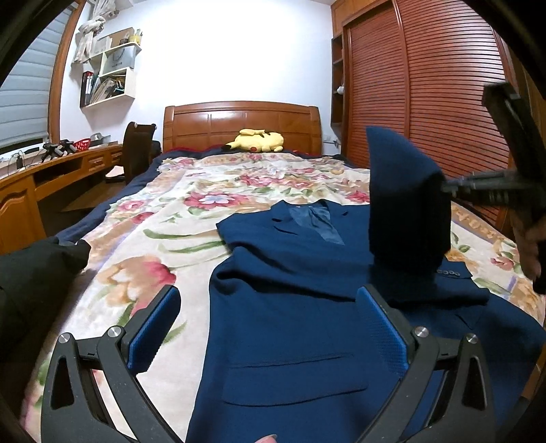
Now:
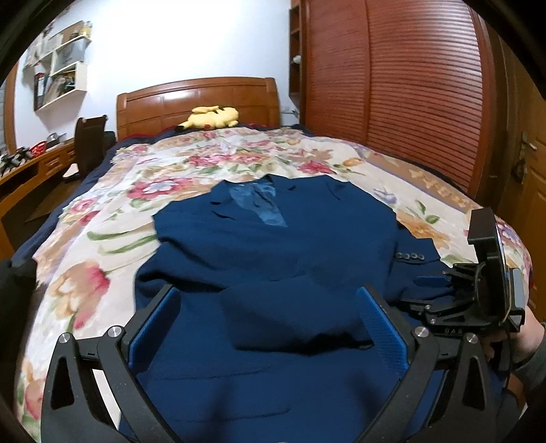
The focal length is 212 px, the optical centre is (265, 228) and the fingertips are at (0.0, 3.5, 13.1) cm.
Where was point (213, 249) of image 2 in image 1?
[287, 256]
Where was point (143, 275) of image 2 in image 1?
[221, 273]
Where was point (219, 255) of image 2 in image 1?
[293, 261]
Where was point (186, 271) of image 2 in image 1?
[265, 272]
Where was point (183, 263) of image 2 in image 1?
[261, 265]
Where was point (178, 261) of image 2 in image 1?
[256, 264]
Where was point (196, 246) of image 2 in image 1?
[271, 252]
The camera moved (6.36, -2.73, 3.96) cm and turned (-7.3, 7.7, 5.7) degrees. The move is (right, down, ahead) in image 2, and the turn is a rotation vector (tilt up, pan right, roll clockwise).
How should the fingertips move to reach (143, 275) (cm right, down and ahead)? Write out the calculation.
Same point in image 1: (221, 273)
Lens distortion: too large to triangulate
Estimated depth ≈ 23.4 cm
Right of the camera ≈ -15.8 cm
Down from the camera ≈ 6.0 cm
From the fingertips = (right, down, depth) - fingertips = (-15.8, 6.0, 23.4) - (0.0, 3.5, 13.1) = (-15.8, 2.5, 10.3) cm
Would closing now pinch that exact spot? no
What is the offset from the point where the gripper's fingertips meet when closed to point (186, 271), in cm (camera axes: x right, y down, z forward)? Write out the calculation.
Same point in image 1: (265, 272)
Lens distortion: too large to triangulate
Estimated depth ≈ 24.5 cm
Right of the camera ≈ -9.8 cm
Down from the camera ≈ 5.3 cm
From the fingertips = (right, down, depth) - fingertips = (-9.8, 5.3, 24.5) - (0.0, 3.5, 13.1) = (-9.8, 1.8, 11.4) cm
Would closing now pinch that exact spot? no
